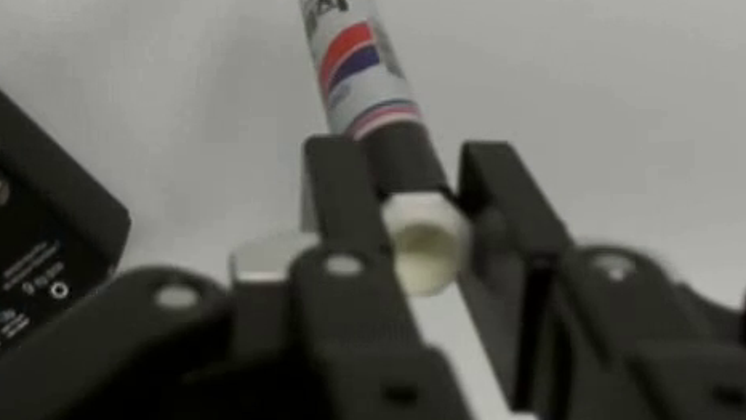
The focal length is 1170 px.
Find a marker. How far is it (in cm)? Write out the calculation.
Location: (373, 113)
Edges: (327, 118), (408, 84)
Size in the image = √((408 - 327)² + (118 - 84)²) = 88 px
Physical size ≈ 1.4 cm
Distance = focal length · physical size / size in the image = 1170 · 1.4 / 88 = 18.6 cm
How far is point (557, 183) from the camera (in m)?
0.376
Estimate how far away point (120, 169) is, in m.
0.382
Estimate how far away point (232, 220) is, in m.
0.388
